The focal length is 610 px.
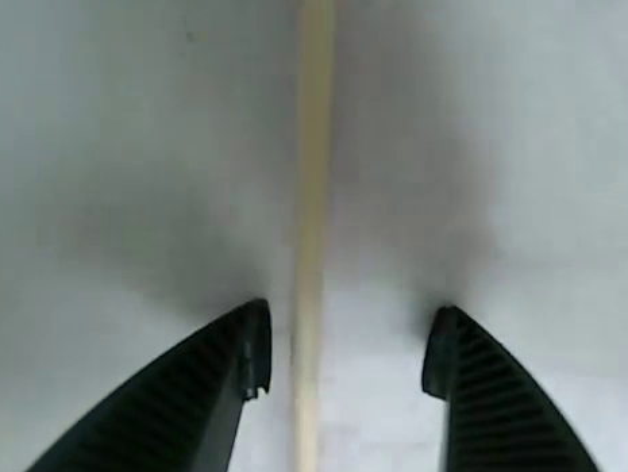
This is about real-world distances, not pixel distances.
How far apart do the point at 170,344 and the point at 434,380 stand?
0.057m

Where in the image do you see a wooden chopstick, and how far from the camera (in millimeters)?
(316, 127), 122 millimeters

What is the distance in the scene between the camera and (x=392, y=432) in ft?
0.468

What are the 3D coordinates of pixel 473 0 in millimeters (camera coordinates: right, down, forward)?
(30, -44, 117)

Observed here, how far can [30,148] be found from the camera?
0.119m

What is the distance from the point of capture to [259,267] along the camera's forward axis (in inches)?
5.09

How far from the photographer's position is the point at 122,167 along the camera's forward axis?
121 mm

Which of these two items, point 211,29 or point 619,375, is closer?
point 211,29

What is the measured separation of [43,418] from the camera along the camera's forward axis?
136 mm

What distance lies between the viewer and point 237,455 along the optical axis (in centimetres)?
14.2

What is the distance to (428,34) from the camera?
118mm

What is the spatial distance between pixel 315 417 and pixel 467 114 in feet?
0.246

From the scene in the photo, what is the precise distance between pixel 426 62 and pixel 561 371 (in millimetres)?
76

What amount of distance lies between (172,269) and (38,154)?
3.4 cm

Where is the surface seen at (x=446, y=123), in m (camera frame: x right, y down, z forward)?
(0.027, -0.022, 0.123)

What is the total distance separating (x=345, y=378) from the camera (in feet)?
0.453
